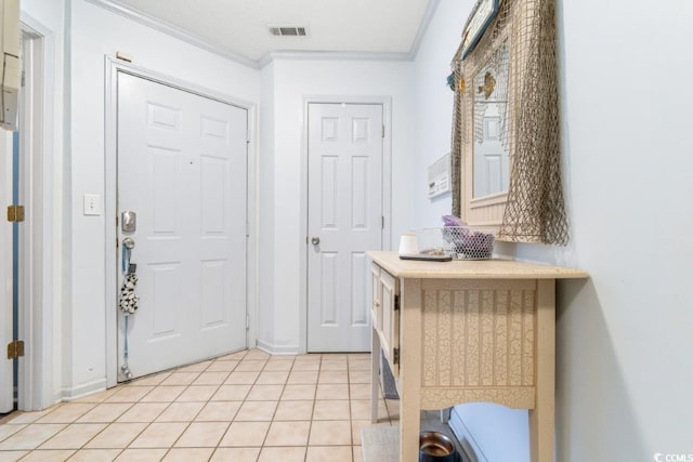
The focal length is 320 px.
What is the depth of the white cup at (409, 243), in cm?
115.5
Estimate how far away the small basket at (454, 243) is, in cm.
111.2
